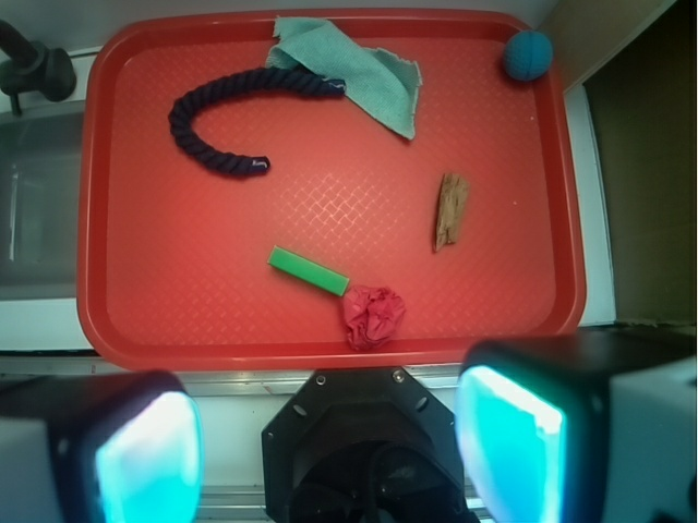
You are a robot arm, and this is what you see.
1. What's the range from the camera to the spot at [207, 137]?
about 29.8 centimetres
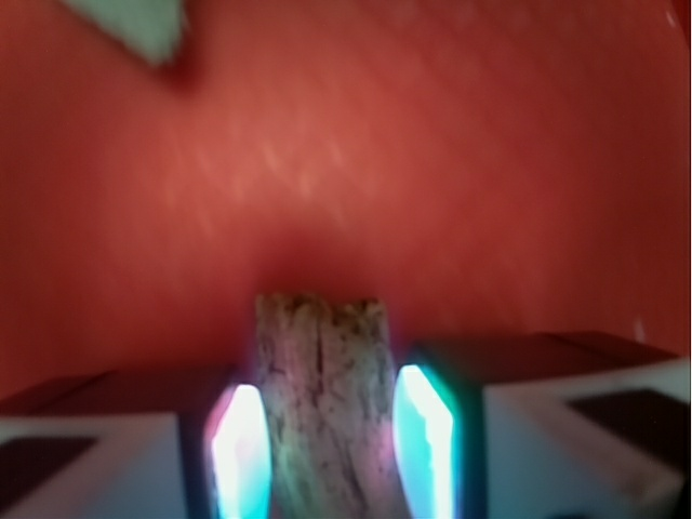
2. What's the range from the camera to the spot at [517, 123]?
about 6.4 centimetres
